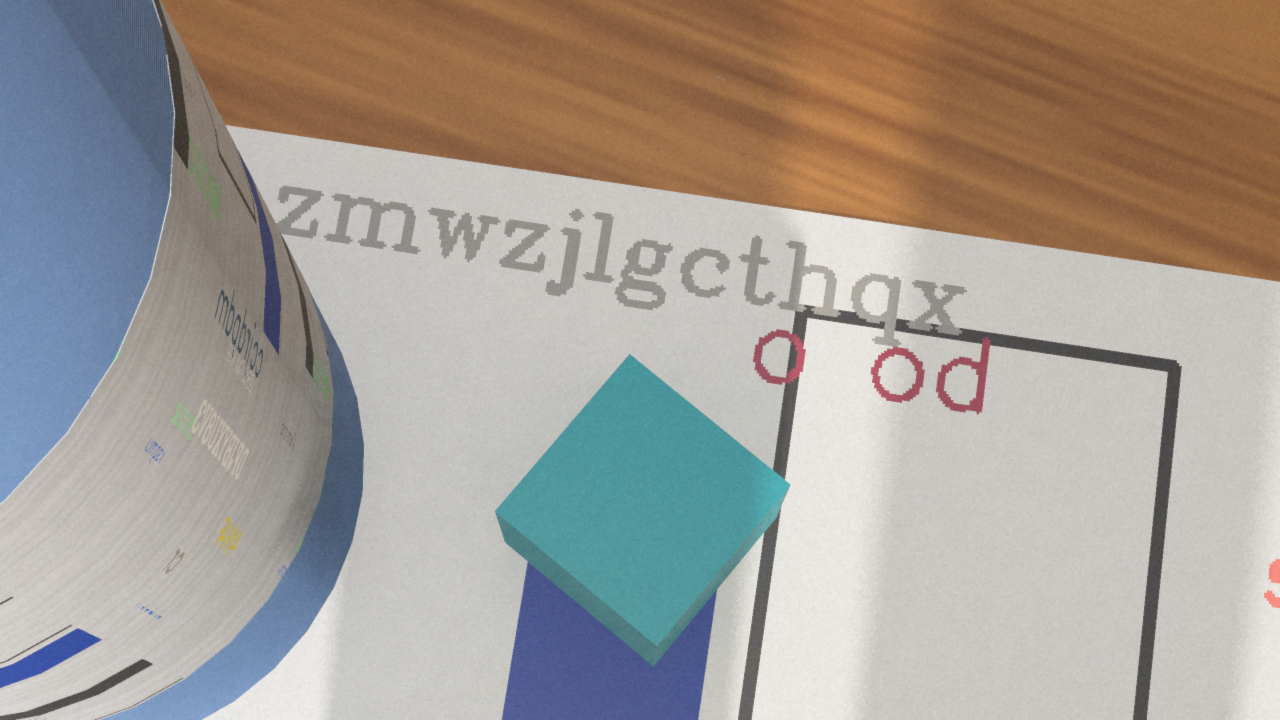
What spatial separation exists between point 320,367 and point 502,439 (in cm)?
5.8

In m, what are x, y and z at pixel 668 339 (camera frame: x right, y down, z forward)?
(0.005, -0.003, 0.355)

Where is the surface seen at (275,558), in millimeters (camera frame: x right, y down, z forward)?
(-48, 26, 295)

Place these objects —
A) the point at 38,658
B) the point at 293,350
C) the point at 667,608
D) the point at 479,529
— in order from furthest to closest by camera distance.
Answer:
1. the point at 479,529
2. the point at 667,608
3. the point at 293,350
4. the point at 38,658

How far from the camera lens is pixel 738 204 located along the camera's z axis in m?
0.360

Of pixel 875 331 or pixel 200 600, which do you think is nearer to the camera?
pixel 200 600

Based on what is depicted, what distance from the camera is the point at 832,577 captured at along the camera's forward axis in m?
0.347

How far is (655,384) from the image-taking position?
0.323 m

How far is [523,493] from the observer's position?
319 millimetres

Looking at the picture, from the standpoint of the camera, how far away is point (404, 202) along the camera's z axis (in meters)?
0.360

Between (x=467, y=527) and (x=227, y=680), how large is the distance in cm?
4.5

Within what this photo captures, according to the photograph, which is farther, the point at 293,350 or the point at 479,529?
the point at 479,529

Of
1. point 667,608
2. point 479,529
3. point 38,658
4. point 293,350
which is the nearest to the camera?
point 38,658

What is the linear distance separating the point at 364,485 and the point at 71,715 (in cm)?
7.2

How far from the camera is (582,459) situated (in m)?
0.320

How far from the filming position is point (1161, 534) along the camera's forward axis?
13.73 inches

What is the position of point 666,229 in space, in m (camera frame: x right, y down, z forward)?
(0.004, -0.021, 0.359)

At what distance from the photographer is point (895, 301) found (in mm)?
357

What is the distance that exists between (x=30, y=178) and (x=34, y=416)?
0.100 feet

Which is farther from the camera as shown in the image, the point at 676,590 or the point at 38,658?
the point at 676,590

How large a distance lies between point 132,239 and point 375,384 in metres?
0.165

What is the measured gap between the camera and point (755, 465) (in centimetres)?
32.0

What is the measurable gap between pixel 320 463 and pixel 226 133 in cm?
7.1
